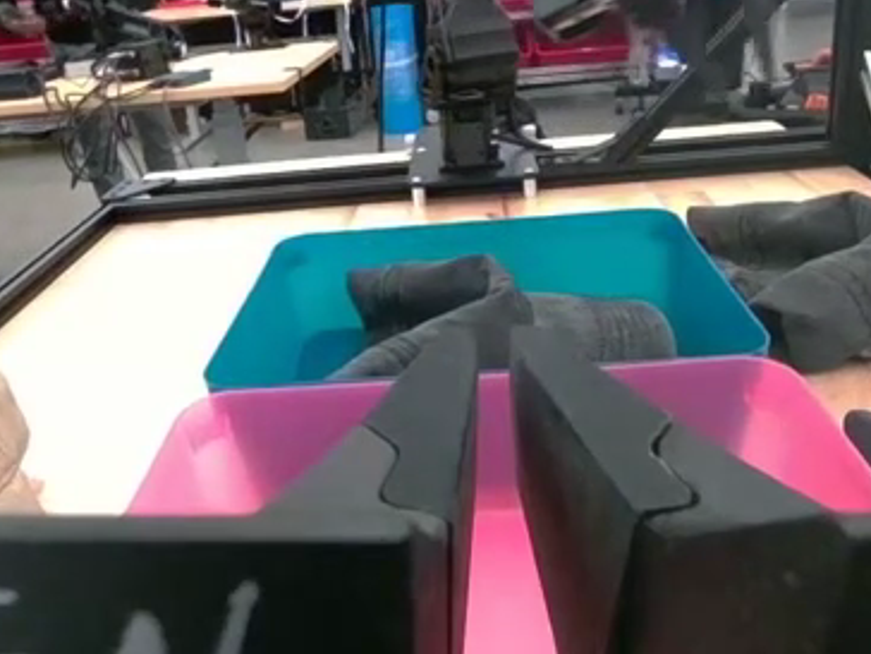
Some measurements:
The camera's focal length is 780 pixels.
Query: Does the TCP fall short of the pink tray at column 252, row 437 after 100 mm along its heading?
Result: yes
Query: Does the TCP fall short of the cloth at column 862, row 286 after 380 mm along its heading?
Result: no
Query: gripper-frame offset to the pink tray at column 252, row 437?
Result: It's 89 mm to the left, 149 mm down and 199 mm forward.
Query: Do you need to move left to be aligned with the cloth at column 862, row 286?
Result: no
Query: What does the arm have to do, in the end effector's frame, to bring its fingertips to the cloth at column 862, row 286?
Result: The TCP reaches the cloth at column 862, row 286 after a tool-frame translation of 235 mm to the right, 121 mm down and 303 mm forward.
